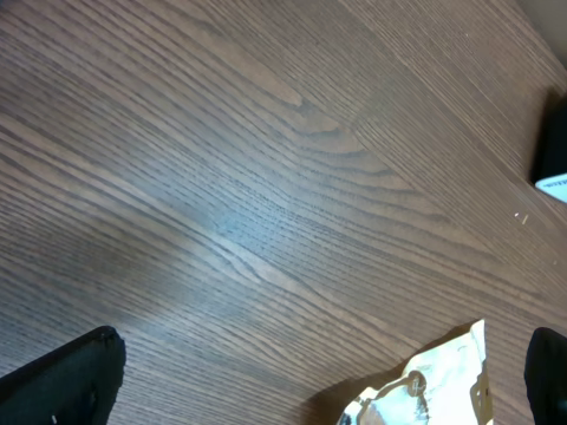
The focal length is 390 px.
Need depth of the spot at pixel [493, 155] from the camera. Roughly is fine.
15in
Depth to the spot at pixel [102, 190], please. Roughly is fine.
10in
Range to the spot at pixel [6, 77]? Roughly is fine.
9in
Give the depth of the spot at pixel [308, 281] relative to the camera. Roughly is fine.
12in
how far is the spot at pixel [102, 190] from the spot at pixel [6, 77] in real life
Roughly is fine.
3in
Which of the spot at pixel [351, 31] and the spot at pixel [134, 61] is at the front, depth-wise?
the spot at pixel [134, 61]
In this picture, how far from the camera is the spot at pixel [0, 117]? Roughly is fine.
9in
